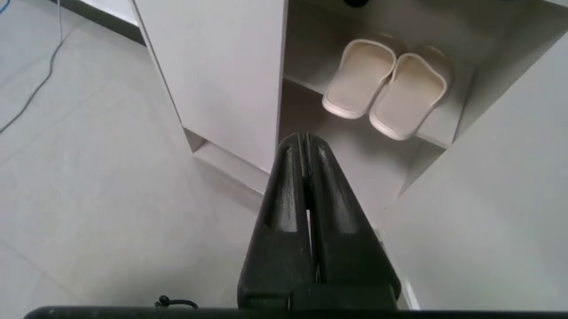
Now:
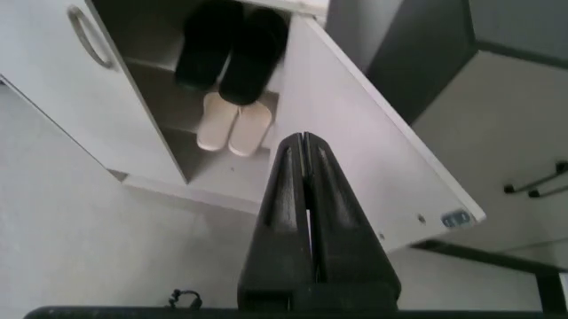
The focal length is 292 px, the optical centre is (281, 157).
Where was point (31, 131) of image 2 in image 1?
[122, 79]
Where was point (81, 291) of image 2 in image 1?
[108, 269]
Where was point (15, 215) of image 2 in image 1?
[76, 159]
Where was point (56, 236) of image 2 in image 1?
[106, 194]
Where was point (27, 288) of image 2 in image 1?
[57, 244]
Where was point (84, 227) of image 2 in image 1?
[138, 193]
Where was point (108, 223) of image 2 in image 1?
[165, 197]
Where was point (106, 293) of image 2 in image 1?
[134, 282]
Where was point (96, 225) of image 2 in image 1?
[151, 195]
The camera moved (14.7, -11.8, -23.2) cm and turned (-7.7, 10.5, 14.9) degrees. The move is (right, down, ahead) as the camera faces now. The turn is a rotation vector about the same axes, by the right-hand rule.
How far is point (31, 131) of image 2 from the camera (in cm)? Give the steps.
In image 1: (122, 79)
Lens distortion: small
Without the rotation = (122, 79) rotated by (7.7, -10.5, -14.9) degrees = (12, 81)
Parallax in y = 81 - 131 = -50 px
Pixels from centre = 81 - 157 = -76 px
Depth = (focal length · move down - pixels from centre · move ahead) / parallax = (292 · (-11.8) - (-76) · (-23.2)) / (-50) = (-3445.6 - 1763.2) / (-50) = -5208.8 / (-50) = 104.2 cm
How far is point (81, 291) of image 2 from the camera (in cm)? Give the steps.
In image 1: (108, 269)
Lens distortion: small
Without the rotation = (108, 269) rotated by (7.7, -10.5, -14.9) degrees = (73, 287)
Parallax in x = 73 - 81 = -8 px, too small to triangulate
Depth by eye ≈ 89.4 cm
